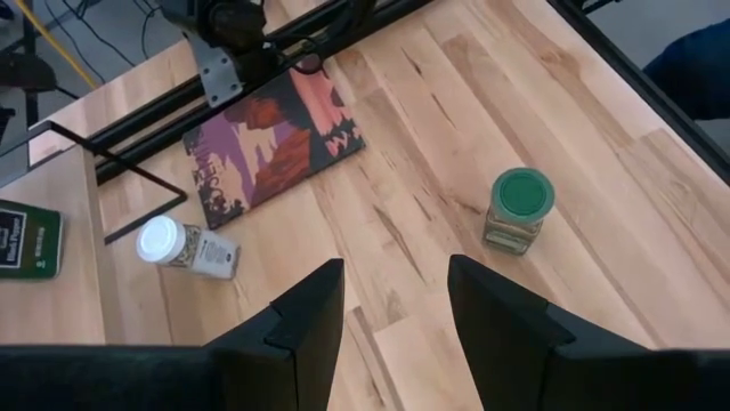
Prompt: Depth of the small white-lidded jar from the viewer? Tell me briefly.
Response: Estimated at 0.336 m.

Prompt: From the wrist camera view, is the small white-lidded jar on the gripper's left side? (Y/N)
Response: Y

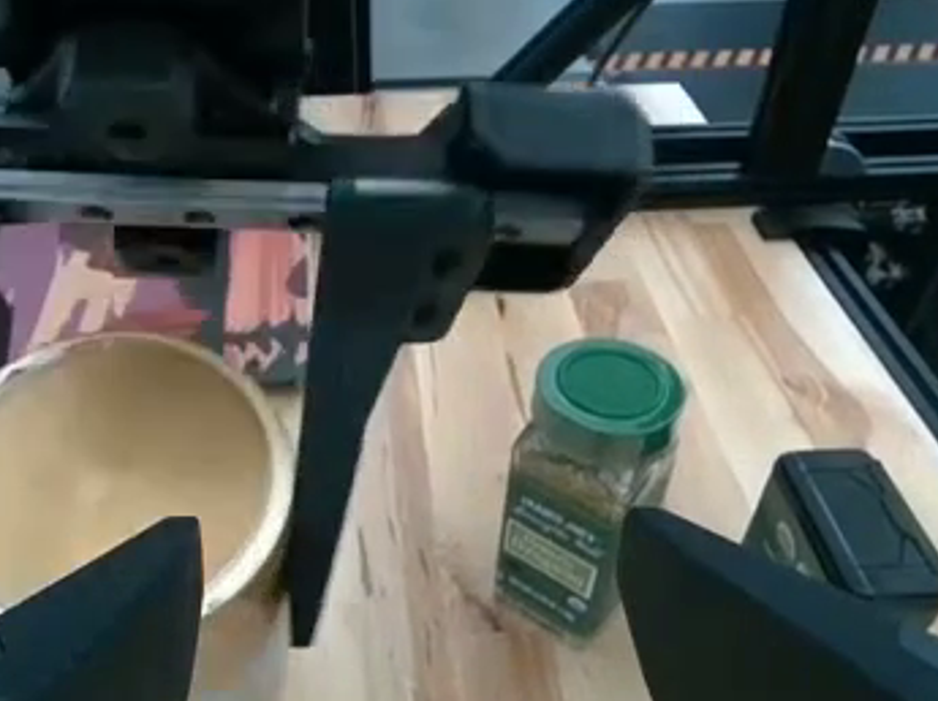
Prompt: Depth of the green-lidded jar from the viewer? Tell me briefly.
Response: Estimated at 0.260 m.

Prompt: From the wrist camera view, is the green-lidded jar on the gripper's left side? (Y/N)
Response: N

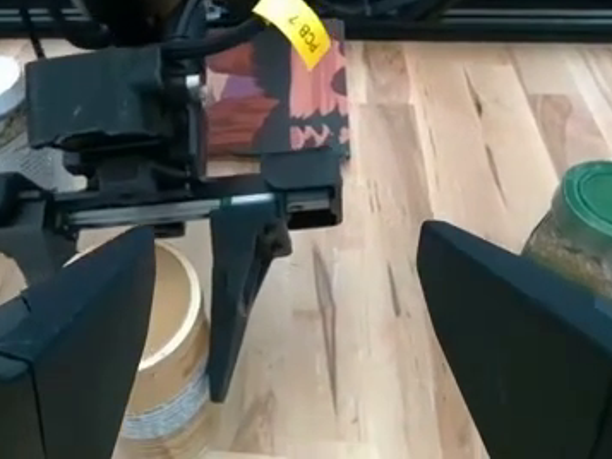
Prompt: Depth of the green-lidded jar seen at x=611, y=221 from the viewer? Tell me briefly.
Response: Estimated at 0.219 m.

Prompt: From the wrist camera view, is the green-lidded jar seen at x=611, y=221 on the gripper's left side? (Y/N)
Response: N

